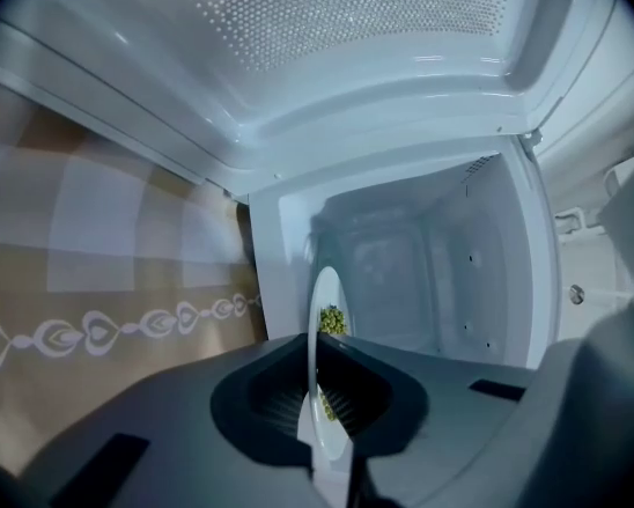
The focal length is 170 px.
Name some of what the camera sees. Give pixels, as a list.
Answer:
- plate [324, 293]
- food [332, 321]

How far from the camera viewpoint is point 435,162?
0.348ft

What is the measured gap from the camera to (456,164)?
0.348ft

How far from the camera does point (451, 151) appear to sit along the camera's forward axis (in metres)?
0.10

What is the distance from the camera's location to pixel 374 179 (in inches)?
4.91

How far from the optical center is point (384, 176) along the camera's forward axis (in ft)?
0.40
